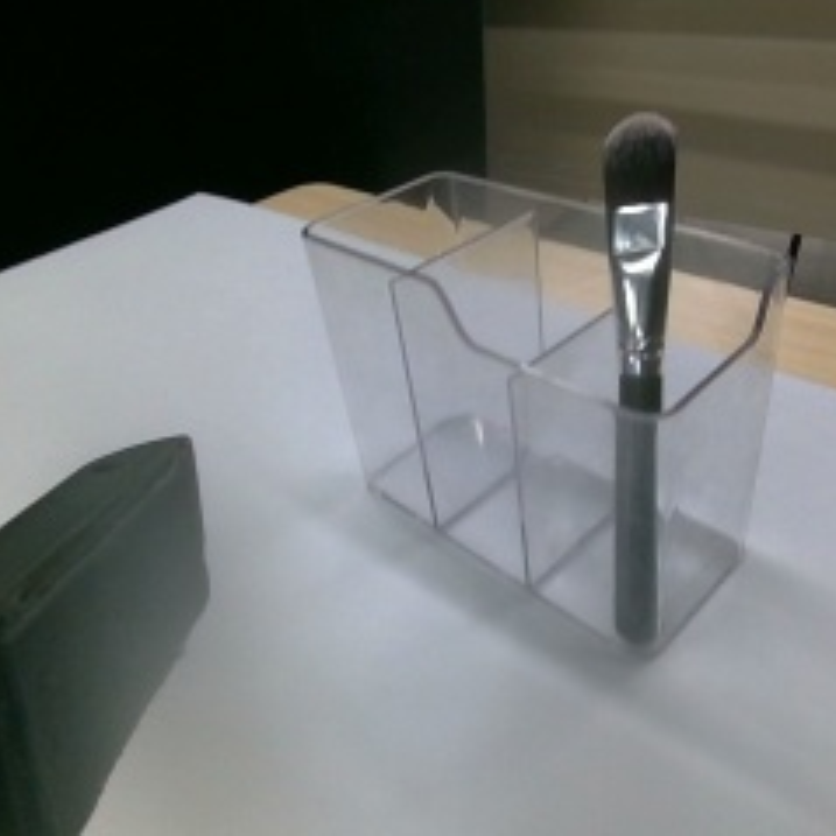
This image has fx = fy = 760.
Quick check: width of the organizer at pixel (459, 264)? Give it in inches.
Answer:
5.2
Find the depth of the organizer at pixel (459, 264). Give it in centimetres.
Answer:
22.0
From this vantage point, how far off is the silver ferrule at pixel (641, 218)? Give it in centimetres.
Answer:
20.1
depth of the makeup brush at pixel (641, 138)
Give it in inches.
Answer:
7.8
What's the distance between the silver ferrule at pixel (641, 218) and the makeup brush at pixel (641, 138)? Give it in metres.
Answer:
0.020
